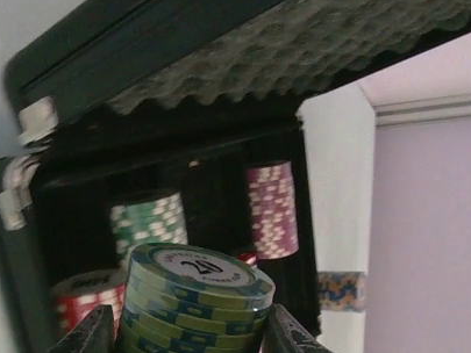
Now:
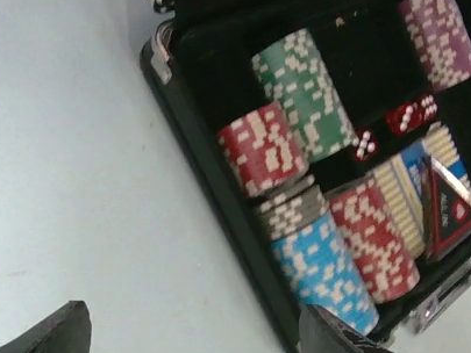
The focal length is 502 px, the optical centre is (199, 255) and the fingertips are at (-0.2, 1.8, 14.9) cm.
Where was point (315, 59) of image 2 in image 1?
[181, 229]
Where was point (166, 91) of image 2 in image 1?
[7, 235]
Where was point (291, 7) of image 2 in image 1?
[165, 160]
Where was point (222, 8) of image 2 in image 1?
[100, 152]
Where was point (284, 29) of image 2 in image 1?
[152, 180]
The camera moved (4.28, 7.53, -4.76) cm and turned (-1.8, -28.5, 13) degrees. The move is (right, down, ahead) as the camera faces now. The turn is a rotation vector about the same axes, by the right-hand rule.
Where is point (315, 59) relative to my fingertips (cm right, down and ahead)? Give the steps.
Same point in image 1: (181, 229)
Lens distortion: small
Without the rotation = (181, 229) rotated by (1.8, 28.5, -13) degrees = (438, 183)
Shift in y = 183 - 59 = 124 px
Pixels from centre = 183 - 255 = -72 px
Depth = (focal length * move down - pixels from centre * move ahead) / shift = (502 * 7.53 - (-72) * (-4.76)) / 124 = (3780.06 - 342.72) / 124 = 3437.34 / 124 = 27.7 cm
Right of the camera = (x - centre x) * depth / focal length = (315 - 199) * 27.7 / 502 = 6.4 cm
Down from the camera = (y - centre y) * depth / focal length = (59 - 255) * 27.7 / 502 = -10.8 cm
Offset = (right, down, depth) - fingertips = (6.4, -10.8, 27.7) - (-0.2, 1.8, 14.9) = (6.6, -12.6, 12.8) cm
If I closed now, would that point be between the fingertips? no
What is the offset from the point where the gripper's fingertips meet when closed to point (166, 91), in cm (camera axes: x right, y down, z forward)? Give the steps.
Same point in image 1: (7, 235)
Lens distortion: small
Without the rotation = (7, 235) rotated by (1.8, 28.5, -13) degrees = (262, 234)
Shift in y = 234 - 91 = 143 px
Pixels from centre = 234 - 255 = -21 px
Depth = (focal length * move down - pixels from centre * move ahead) / shift = (502 * 7.53 - (-21) * (-4.76)) / 143 = (3780.06 - 99.96) / 143 = 3680.1 / 143 = 25.7 cm
Right of the camera = (x - centre x) * depth / focal length = (166 - 199) * 25.7 / 502 = -1.7 cm
Down from the camera = (y - centre y) * depth / focal length = (91 - 255) * 25.7 / 502 = -8.4 cm
Offset = (right, down, depth) - fingertips = (-1.7, -8.4, 25.7) - (-0.2, 1.8, 14.9) = (-1.5, -10.2, 10.8) cm
If I closed now, would that point be between the fingertips? no
